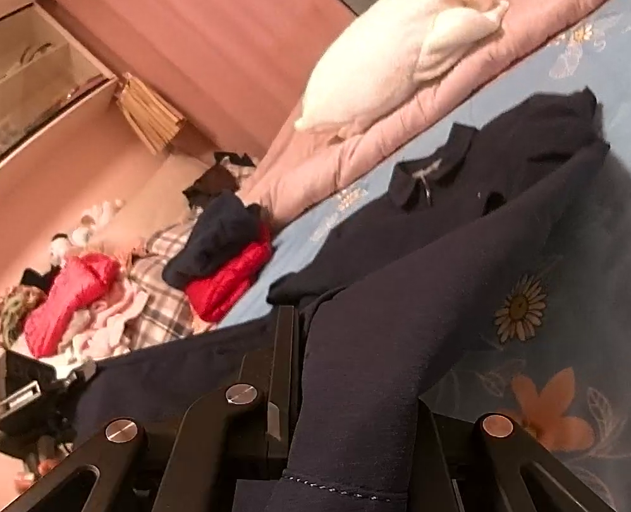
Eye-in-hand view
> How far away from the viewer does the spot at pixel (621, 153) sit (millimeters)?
212 millimeters
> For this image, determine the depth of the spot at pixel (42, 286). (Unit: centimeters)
104.5 centimeters
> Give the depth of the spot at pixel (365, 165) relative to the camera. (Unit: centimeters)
67.6 centimeters
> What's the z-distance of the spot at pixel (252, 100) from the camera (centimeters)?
135.1 centimeters
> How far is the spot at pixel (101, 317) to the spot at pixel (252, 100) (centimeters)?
93.8 centimeters
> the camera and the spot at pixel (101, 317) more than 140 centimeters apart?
no
